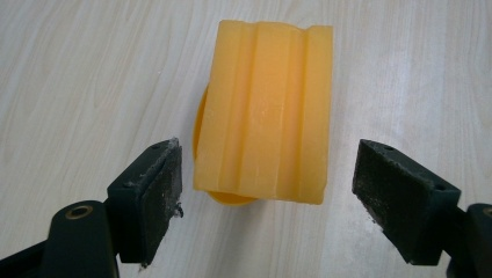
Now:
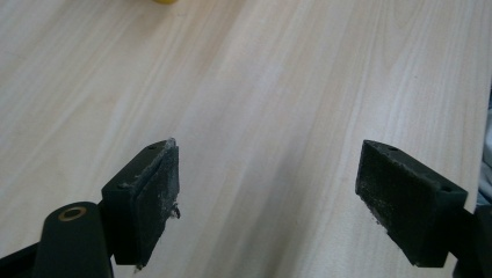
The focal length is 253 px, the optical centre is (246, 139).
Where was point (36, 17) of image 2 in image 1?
hidden
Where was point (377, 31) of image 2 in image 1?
[465, 186]
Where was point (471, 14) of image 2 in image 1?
out of view
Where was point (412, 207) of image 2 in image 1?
on the gripper
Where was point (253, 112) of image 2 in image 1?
out of view
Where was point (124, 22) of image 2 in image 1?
[230, 212]
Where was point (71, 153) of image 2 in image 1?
out of view
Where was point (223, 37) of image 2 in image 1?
[325, 216]
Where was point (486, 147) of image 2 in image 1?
out of view
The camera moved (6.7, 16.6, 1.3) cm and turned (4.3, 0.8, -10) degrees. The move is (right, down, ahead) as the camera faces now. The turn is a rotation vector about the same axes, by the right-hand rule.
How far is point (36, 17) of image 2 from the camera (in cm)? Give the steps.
Match in image 1: hidden, so can't triangulate
Depth by eye ≈ 19.8 cm
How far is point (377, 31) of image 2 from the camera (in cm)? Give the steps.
Match in image 1: (465, 186)
Lens distortion: small
With the camera's turn undone = (465, 186) rotated by (-4.3, -0.8, 10) degrees = (451, 243)
Parallax in y = 243 - 31 = 212 px
Pixels from centre = 243 - 139 = 104 px
Depth = (focal length · move down - pixels from centre · move ahead) / parallax = (253 · 16.6 - 104 · 1.3) / 212 = (4199.8 - 135.2) / 212 = 4064.6 / 212 = 19.2 cm
